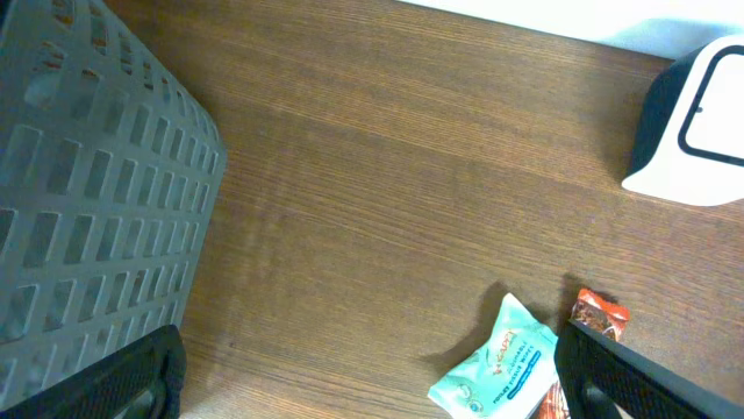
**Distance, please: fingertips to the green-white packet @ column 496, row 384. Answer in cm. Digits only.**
29.6

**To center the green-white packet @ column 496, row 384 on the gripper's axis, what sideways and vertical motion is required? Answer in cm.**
right by 11.2, down by 21.8

